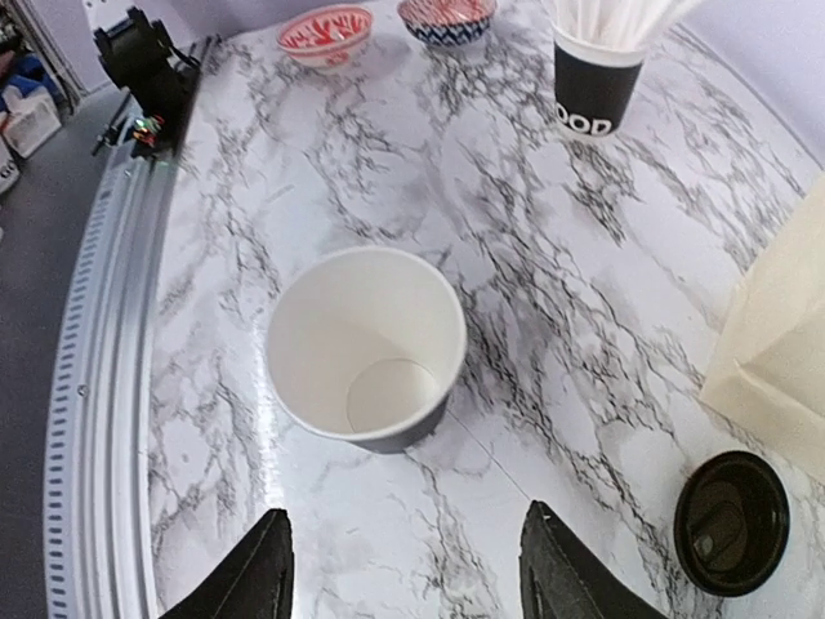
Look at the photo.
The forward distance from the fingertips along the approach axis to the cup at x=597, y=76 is 287 mm.
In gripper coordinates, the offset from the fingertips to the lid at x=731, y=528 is 203 mm right, 123 mm down and 57 mm forward.
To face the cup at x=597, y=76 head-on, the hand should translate 156 mm right and 121 mm up.
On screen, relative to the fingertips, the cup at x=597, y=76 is higher.
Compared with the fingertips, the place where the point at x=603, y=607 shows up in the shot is lower.
